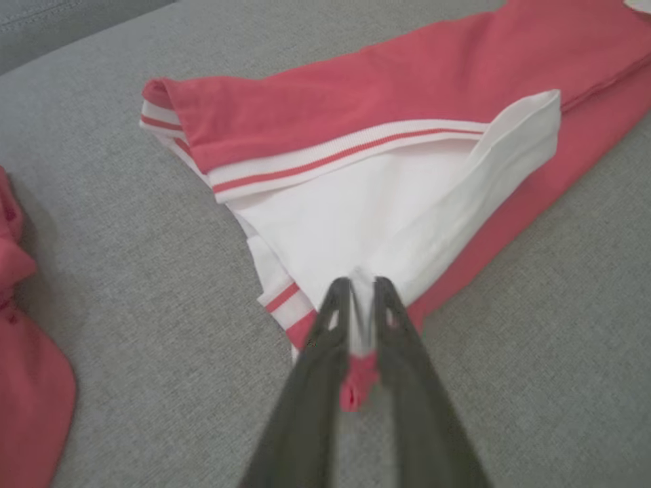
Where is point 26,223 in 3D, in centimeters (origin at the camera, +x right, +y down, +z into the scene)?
(-15.0, -1.0, 17.7)

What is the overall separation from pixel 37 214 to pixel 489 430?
0.793ft

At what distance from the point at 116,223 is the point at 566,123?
0.258m

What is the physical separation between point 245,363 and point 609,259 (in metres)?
0.194

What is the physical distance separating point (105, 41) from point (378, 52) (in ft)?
0.690

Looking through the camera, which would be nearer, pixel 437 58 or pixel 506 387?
pixel 506 387

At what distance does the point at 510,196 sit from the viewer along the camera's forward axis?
16.4 cm

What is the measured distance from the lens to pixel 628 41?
0.706 feet

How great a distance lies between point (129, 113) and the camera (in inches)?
8.28

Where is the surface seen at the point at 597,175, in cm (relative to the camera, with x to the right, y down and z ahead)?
(16.3, -4.2, 18.2)

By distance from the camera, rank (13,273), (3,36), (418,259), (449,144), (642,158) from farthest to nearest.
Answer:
(3,36) > (642,158) > (449,144) > (13,273) > (418,259)

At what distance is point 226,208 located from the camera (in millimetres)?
175

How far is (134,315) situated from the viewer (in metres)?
0.153

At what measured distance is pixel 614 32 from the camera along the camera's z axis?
0.727ft

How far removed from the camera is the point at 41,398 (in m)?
0.129

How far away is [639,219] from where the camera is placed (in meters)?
0.172

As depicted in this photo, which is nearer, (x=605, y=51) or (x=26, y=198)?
(x=26, y=198)

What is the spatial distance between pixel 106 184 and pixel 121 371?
9.9cm

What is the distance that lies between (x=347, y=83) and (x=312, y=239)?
0.095 m

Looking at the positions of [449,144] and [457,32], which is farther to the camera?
[457,32]

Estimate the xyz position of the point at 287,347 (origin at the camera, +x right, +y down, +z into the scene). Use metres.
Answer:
(-0.016, 0.045, 0.145)

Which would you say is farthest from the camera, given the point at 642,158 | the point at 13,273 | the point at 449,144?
the point at 642,158

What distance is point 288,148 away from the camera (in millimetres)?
167
